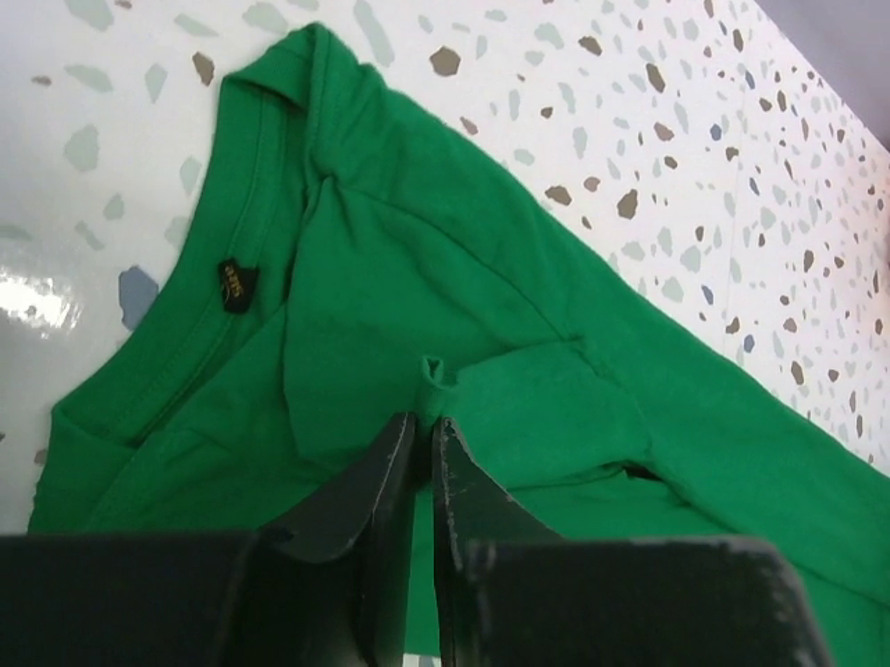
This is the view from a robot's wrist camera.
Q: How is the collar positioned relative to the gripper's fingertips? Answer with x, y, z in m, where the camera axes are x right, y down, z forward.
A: (-0.084, -0.046, 0.043)
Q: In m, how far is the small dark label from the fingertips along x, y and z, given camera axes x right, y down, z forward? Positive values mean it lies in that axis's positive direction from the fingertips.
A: (-0.070, -0.044, 0.044)
